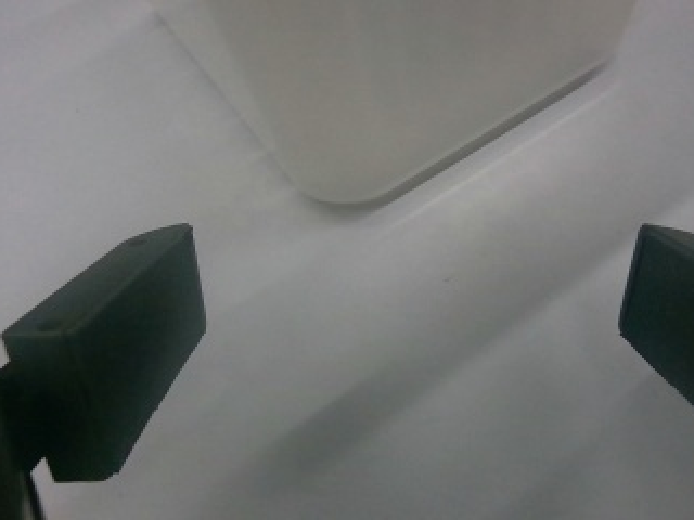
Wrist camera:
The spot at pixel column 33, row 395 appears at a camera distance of 2.5 in.
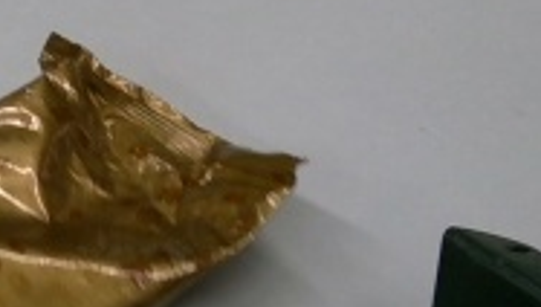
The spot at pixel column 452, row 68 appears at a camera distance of 8.7 in.
